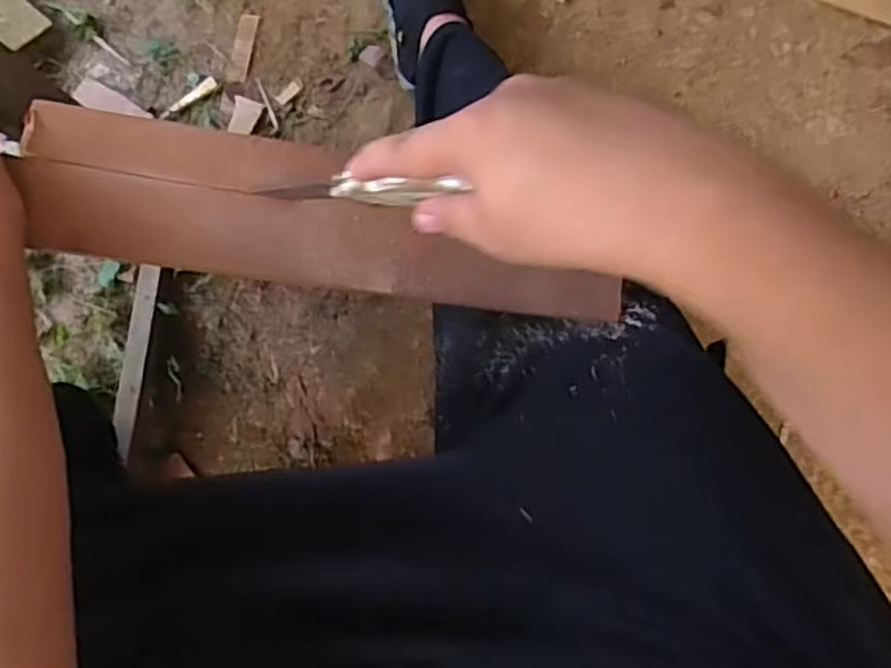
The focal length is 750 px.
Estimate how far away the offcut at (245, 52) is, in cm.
107.1
